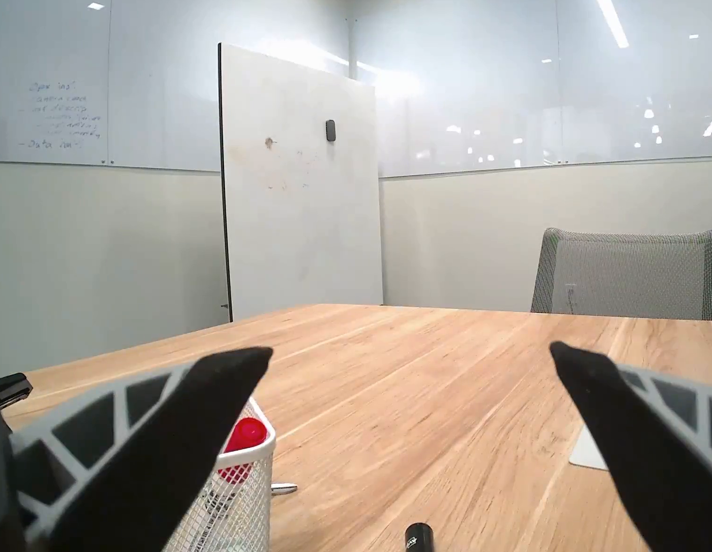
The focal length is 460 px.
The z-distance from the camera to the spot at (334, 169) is 270.8 centimetres.
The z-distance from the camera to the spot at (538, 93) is 248.7 centimetres.
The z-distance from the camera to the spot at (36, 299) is 179.6 centimetres.
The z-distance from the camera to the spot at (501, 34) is 257.0 centimetres.
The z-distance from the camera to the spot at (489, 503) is 34.4 centimetres.
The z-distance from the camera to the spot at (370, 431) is 48.3 centimetres.
